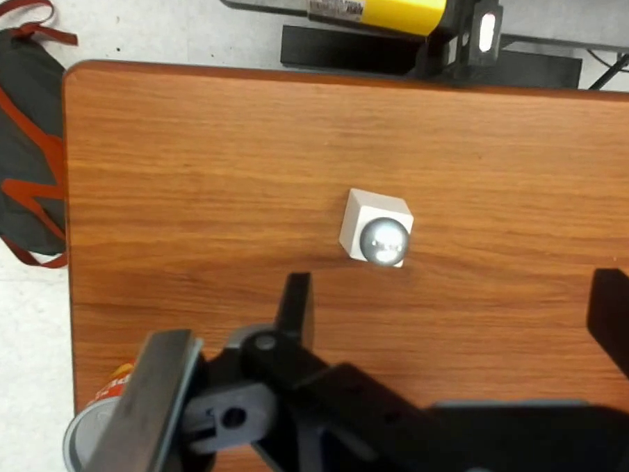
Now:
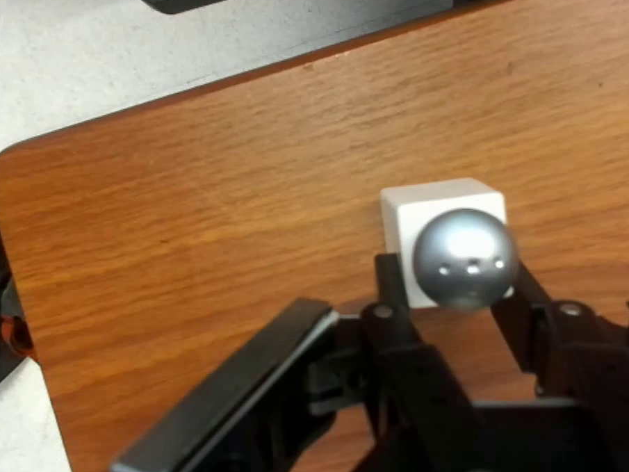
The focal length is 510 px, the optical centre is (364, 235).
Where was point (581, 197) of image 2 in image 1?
[449, 217]
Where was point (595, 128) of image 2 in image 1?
[469, 181]
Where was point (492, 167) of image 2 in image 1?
[406, 184]
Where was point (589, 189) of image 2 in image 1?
[454, 214]
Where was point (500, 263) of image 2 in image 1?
[399, 249]
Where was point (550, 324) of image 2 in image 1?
on the gripper
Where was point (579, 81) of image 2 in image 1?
[469, 152]
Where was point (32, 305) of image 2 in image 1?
[75, 179]
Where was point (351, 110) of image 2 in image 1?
[335, 122]
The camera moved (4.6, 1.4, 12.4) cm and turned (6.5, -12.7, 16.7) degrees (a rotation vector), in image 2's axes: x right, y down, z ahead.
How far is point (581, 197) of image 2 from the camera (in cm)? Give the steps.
In image 1: (449, 217)
Lens distortion: small
Corrected for the turn = (449, 217) rotated by (-6.5, 12.7, -16.7) degrees = (569, 233)
Shift in y = 233 - 197 = 36 px
Pixels from centre = 233 - 235 = -2 px
Depth = (focal length * move down - pixels from centre * move ahead) / shift = (510 * 1.4 - (-2) * 12.4) / 36 = (714 - (-24.8)) / 36 = 738.8 / 36 = 20.5 cm
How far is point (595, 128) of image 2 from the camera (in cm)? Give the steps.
In image 1: (469, 181)
Lens distortion: small
Corrected for the turn = (469, 181) rotated by (-6.5, 12.7, -16.7) degrees = (578, 190)
Shift in y = 190 - 128 = 62 px
Pixels from centre = 190 - 235 = -45 px
Depth = (focal length * move down - pixels from centre * move ahead) / shift = (510 * 1.4 - (-45) * 12.4) / 62 = (714 - (-558)) / 62 = 1272 / 62 = 20.5 cm
